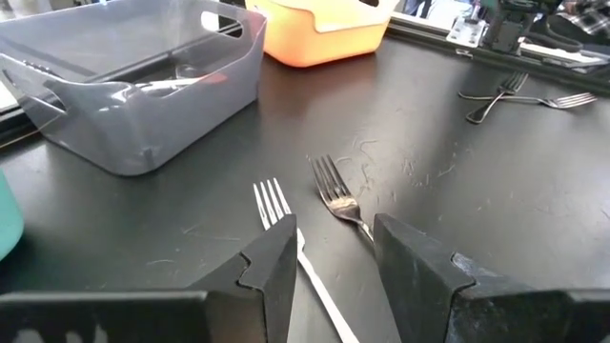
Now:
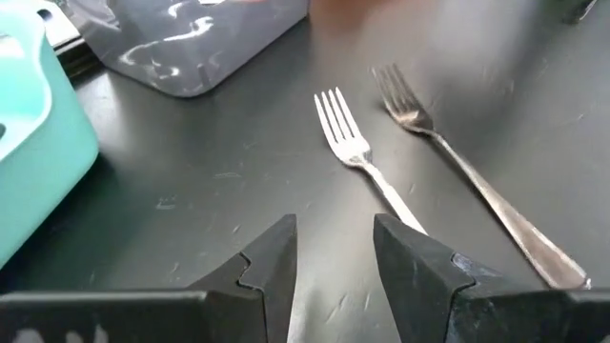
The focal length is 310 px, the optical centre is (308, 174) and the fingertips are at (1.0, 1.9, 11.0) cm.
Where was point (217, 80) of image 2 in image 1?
[162, 160]
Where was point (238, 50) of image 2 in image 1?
[185, 130]
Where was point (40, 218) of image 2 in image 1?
out of view
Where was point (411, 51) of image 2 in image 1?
[342, 144]
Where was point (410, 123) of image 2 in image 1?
[340, 211]
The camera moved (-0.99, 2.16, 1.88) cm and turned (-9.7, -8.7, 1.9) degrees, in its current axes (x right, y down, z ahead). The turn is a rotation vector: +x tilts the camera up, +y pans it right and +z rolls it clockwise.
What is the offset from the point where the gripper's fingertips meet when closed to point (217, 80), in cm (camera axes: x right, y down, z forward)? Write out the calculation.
In image 1: (162, 160)
Lens distortion: small
Without the rotation = (162, 160) rotated by (9.7, 8.7, -1.9) degrees = (213, 113)
Disparity in y = 113 - 80 = 33 px
Pixels from centre = 113 - 174 = -61 px
Depth = (focal length * move down - pixels from centre * move ahead) / disparity = (310 * 2.16 - (-61) * 1.88) / 33 = (669.6 - (-114.68)) / 33 = 784.28 / 33 = 23.8 cm
Right of the camera = (x - centre x) * depth / focal length = (217 - 308) * 23.8 / 310 = -7.0 cm
Down from the camera = (y - centre y) * depth / focal length = (80 - 174) * 23.8 / 310 = -7.2 cm
Offset = (right, down, depth) - fingertips = (-7.0, -7.2, 23.8) - (1.0, 1.9, 11.0) = (-8.0, -9.1, 12.8) cm
Between the fingers? no
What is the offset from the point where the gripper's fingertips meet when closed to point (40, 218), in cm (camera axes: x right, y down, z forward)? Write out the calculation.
In image 1: out of view, so can't triangulate
Estimated depth ~ 15.8 cm
Right of the camera ~ -13.9 cm
Down from the camera ~ 2.3 cm
Offset = (right, down, depth) - fingertips = (-13.9, 2.3, 15.8) - (1.0, 1.9, 11.0) = (-14.9, 0.4, 4.8) cm
Between the fingers? no
